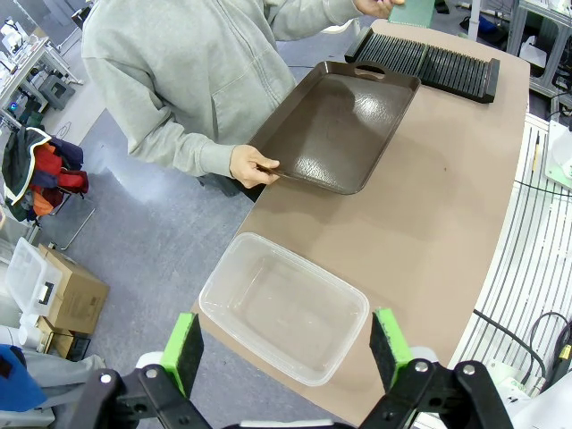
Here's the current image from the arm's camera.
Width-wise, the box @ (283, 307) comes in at 8.6 in.
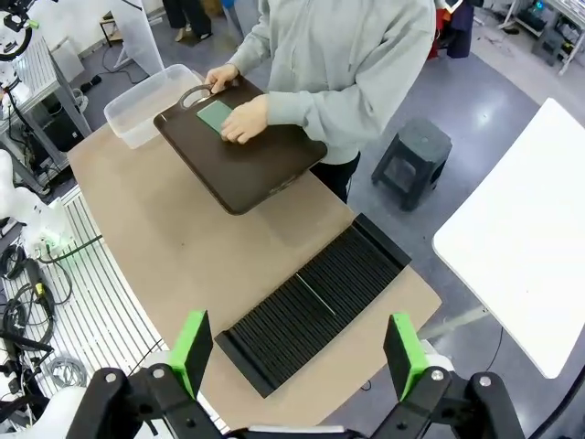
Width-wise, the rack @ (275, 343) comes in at 6.9 in.
